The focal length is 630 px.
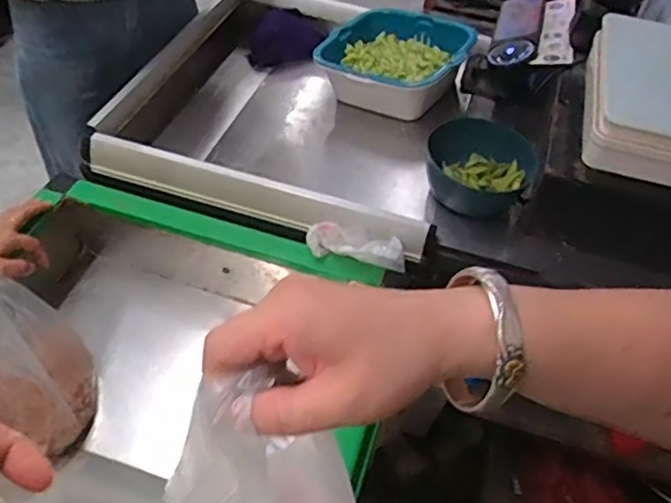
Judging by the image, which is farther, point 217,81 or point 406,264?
point 217,81

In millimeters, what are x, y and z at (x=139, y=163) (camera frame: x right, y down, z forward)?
(-276, -124, 889)

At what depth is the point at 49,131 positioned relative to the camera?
123.9 centimetres

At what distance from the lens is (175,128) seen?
1.167 meters

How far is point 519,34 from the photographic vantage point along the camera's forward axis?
1076mm

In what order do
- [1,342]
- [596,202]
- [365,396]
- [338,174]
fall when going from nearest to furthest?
[365,396] < [1,342] < [596,202] < [338,174]

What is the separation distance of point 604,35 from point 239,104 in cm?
63.8

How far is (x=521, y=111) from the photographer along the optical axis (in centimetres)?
112.6

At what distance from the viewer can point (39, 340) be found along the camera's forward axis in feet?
2.371

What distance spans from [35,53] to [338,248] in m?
0.748

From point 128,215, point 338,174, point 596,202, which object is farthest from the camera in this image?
point 338,174

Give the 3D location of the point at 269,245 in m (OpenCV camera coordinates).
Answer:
(-0.088, -0.008, 0.841)

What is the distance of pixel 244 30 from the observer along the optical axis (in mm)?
1278

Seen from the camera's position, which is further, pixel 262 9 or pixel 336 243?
pixel 262 9

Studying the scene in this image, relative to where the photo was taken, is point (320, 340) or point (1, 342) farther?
point (1, 342)

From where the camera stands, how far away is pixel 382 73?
106.8 centimetres

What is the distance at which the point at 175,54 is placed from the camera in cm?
114.7

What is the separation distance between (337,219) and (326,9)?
2.038ft

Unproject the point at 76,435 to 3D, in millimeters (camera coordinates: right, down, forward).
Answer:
(-319, 226, 772)

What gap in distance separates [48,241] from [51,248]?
0.53 inches

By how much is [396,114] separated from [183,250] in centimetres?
42.5

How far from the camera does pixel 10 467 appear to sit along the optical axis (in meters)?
0.257

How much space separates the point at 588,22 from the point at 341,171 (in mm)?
446
